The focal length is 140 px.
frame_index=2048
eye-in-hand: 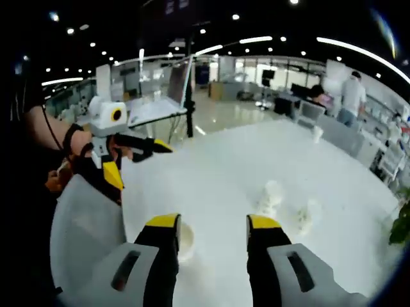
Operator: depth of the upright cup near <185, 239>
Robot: In camera coordinates, the upright cup near <185, 239> has a depth of 171mm.
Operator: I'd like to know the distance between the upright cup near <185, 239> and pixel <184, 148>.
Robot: The straight-line distance between the upright cup near <185, 239> and pixel <184, 148> is 459mm.
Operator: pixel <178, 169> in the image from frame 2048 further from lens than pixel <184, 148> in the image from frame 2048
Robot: no
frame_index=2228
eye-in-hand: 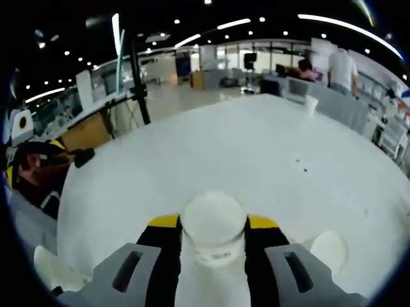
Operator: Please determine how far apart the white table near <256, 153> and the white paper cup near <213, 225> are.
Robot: The distance separating the white table near <256, 153> and the white paper cup near <213, 225> is roughly 249mm.
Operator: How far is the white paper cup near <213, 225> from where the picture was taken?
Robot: From the lens, the white paper cup near <213, 225> is about 85mm away.
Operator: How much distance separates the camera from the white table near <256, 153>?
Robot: From where the picture was taken, the white table near <256, 153> is about 306mm away.
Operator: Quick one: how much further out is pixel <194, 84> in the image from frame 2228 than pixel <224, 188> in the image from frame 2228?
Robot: From the camera, pixel <194, 84> in the image from frame 2228 is more distant than pixel <224, 188> in the image from frame 2228 by 4407mm.
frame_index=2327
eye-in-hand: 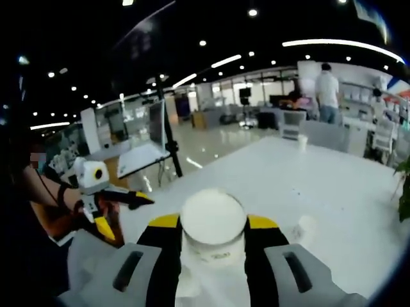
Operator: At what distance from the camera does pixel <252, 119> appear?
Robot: As far as I can tell, pixel <252, 119> is 4942mm from the camera.
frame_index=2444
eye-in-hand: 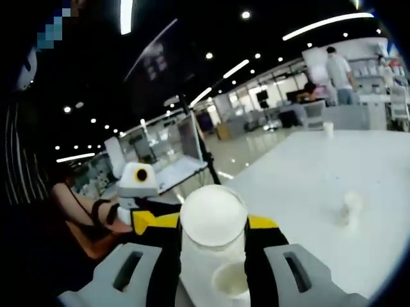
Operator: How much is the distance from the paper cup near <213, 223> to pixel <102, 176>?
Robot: The distance of the paper cup near <213, 223> from pixel <102, 176> is about 6096mm.
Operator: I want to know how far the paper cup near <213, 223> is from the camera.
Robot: Relative to the camera, the paper cup near <213, 223> sits at a depth of 89mm.
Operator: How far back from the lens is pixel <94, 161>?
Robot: The scene depth at pixel <94, 161> is 4078mm.
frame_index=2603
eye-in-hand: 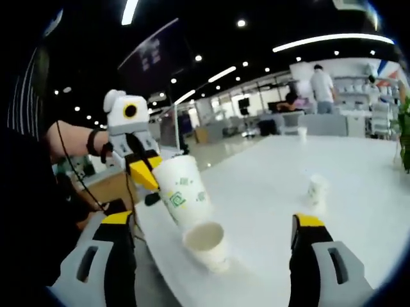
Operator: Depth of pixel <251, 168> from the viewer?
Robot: Pixel <251, 168> has a depth from the camera of 638mm.
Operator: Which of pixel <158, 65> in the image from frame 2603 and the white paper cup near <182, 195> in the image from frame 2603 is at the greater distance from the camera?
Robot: Of pixel <158, 65> in the image from frame 2603 and the white paper cup near <182, 195> in the image from frame 2603, the camera is farther from pixel <158, 65> in the image from frame 2603.
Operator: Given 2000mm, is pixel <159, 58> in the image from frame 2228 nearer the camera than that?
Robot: no
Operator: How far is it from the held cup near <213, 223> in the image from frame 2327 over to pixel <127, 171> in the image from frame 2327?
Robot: From the held cup near <213, 223> in the image from frame 2327 to pixel <127, 171> in the image from frame 2327 it is 556mm.
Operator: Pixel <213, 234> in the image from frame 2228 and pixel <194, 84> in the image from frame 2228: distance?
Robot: The direct distance between pixel <213, 234> in the image from frame 2228 and pixel <194, 84> in the image from frame 2228 works out to 5366mm.
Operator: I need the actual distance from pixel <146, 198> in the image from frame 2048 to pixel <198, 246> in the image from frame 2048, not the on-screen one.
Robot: Straight-line distance, pixel <146, 198> in the image from frame 2048 to pixel <198, 246> in the image from frame 2048: 205mm.
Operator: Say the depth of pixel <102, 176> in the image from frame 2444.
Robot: Pixel <102, 176> in the image from frame 2444 sits 4158mm from the camera.
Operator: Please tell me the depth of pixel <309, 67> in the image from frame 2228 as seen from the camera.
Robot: Relative to the camera, pixel <309, 67> in the image from frame 2228 sits at a depth of 1252mm.
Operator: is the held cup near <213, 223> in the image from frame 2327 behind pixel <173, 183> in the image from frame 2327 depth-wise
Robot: no
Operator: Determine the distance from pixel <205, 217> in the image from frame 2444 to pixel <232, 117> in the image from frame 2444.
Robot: The Euclidean distance from pixel <205, 217> in the image from frame 2444 to pixel <232, 117> in the image from frame 2444 measures 5340mm.
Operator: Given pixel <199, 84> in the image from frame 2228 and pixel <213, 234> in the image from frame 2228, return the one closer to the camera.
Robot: Comparing how far pixel <199, 84> in the image from frame 2228 and pixel <213, 234> in the image from frame 2228 are from the camera, the nearer is pixel <213, 234> in the image from frame 2228.
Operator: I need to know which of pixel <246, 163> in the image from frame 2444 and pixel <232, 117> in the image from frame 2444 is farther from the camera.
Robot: Given pixel <246, 163> in the image from frame 2444 and pixel <232, 117> in the image from frame 2444, the farther one from the lens is pixel <232, 117> in the image from frame 2444.
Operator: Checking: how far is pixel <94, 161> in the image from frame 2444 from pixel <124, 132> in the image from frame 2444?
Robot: The actual distance between pixel <94, 161> in the image from frame 2444 and pixel <124, 132> in the image from frame 2444 is close to 1839mm.
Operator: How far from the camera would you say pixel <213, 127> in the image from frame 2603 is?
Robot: Relative to the camera, pixel <213, 127> in the image from frame 2603 sits at a depth of 5265mm.
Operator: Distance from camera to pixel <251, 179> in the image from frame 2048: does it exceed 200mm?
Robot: yes
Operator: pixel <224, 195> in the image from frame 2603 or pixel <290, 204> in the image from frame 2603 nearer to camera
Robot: In the comparison between pixel <224, 195> in the image from frame 2603 and pixel <290, 204> in the image from frame 2603, the closer to the camera is pixel <290, 204> in the image from frame 2603.
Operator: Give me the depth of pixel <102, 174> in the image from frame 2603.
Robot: The z-distance from the camera to pixel <102, 174> in the image from frame 2603 is 1707mm.
